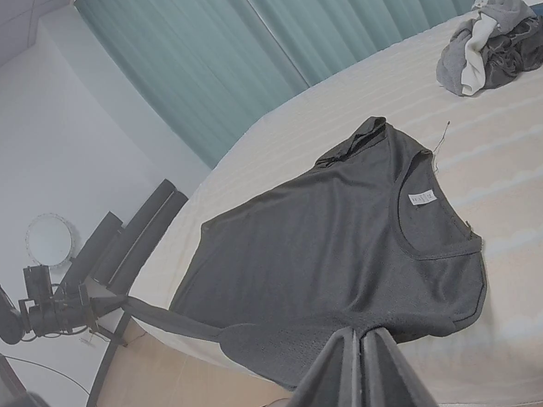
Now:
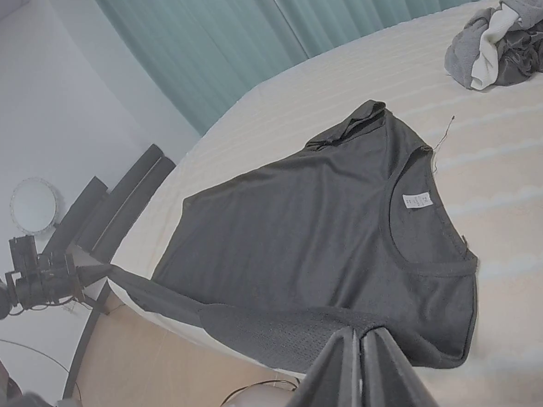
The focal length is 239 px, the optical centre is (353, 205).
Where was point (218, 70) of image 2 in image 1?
[224, 105]
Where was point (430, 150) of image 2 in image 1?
[430, 153]
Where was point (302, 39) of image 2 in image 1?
[302, 69]
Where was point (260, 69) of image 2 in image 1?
[264, 101]
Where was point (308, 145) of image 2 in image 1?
[318, 163]
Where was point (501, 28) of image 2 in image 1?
[482, 36]
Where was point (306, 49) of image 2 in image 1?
[306, 78]
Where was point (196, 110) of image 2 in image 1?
[205, 145]
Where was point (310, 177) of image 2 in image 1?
[322, 191]
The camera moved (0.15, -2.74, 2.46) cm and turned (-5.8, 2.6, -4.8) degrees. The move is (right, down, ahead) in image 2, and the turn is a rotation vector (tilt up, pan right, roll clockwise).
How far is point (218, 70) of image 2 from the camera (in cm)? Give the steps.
Match in image 1: (224, 105)
Lens distortion: too large to triangulate
Depth by eye ~ 174.6 cm
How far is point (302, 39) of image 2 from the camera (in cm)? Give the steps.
Match in image 1: (302, 69)
Lens distortion: too large to triangulate
Depth by eye ~ 149.1 cm
